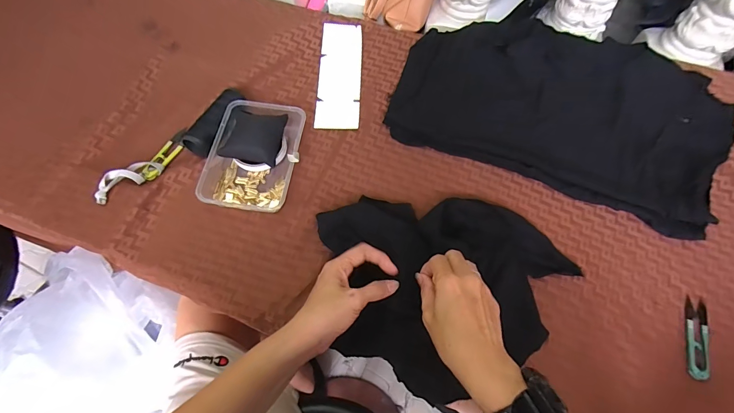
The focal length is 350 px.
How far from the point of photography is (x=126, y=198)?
0.476 meters

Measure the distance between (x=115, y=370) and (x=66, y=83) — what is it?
70.0 centimetres

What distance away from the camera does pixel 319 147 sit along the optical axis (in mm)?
545

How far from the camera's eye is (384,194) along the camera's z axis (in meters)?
0.513

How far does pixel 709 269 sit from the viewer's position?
18.64 inches

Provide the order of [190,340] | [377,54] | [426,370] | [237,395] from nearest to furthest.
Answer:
[237,395]
[426,370]
[190,340]
[377,54]

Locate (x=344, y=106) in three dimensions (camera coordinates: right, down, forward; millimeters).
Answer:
(-38, -166, 579)

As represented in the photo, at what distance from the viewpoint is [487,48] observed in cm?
59.1

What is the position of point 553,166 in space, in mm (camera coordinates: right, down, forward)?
(285, -61, 534)

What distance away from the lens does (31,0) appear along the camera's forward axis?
77.9cm

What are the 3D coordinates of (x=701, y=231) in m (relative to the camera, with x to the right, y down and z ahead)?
(0.461, 0.035, 0.481)

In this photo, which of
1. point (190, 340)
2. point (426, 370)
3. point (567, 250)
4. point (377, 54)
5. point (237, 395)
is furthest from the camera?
point (377, 54)

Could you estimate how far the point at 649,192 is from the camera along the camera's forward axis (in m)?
0.498

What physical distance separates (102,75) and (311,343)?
3.206 ft

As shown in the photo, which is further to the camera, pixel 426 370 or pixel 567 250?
pixel 567 250

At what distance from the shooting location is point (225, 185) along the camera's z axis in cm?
50.6

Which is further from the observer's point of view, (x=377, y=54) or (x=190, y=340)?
(x=377, y=54)

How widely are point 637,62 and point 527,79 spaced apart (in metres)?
0.185

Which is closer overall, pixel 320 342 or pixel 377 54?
pixel 320 342

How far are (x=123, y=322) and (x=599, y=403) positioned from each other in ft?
2.325

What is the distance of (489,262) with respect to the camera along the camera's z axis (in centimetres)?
45.6

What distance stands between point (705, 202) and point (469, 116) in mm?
358

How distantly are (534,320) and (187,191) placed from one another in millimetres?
500
